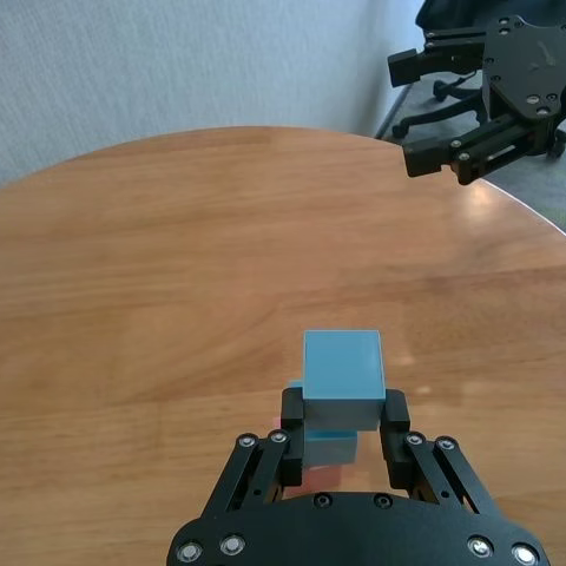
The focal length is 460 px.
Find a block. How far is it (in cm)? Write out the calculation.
Pixel: (344, 376)
Edge pixels: (344, 330), (344, 429)
Size in pixels = 429 - 330 = 99 px
True size ~ 3.9 cm
Depth = focal length * true size / size in pixels = 460 * 3.9 / 99 = 18.1 cm
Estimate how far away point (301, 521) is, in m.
0.104
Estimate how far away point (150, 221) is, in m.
0.385
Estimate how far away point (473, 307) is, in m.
0.315
